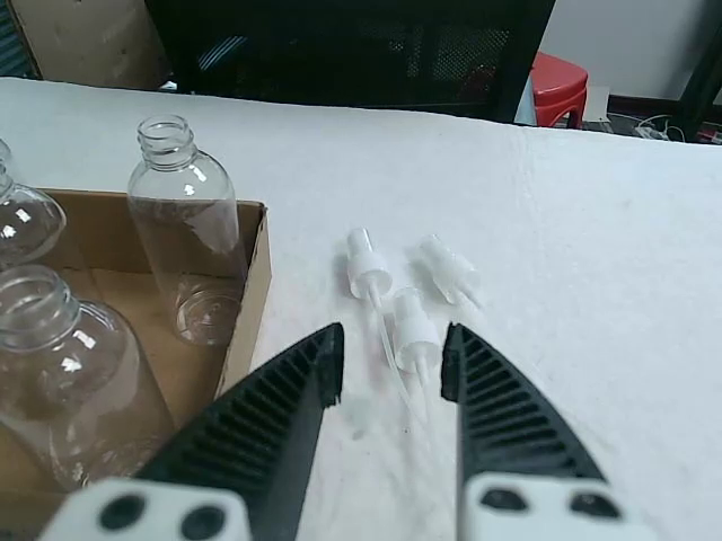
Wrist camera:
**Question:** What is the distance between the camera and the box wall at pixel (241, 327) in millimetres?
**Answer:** 222 mm

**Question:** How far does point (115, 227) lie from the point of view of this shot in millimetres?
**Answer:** 270 mm

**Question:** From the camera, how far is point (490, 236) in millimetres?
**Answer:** 338 mm

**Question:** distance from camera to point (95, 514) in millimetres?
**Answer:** 72 mm

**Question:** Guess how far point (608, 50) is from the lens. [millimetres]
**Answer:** 1849 mm

